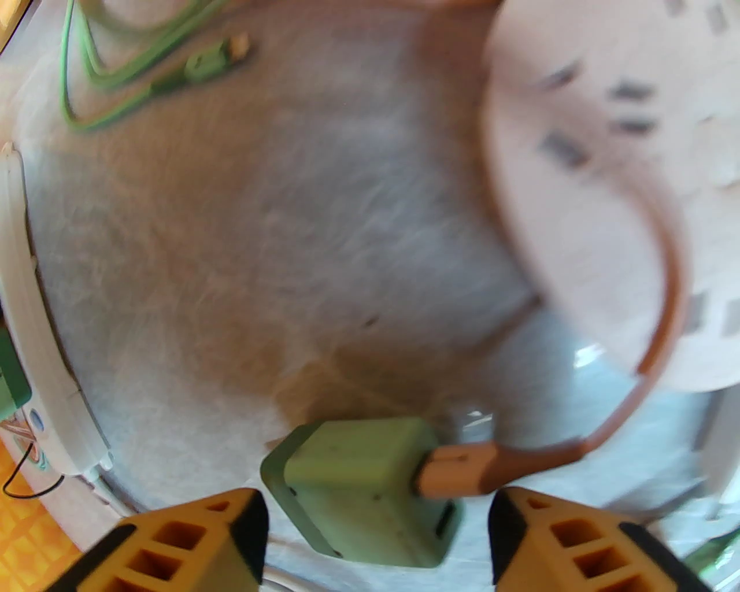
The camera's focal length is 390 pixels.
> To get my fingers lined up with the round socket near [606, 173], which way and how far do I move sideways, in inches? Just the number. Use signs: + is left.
-1.7
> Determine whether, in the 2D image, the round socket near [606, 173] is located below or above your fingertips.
above
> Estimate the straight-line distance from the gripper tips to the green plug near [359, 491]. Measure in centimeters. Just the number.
1.4
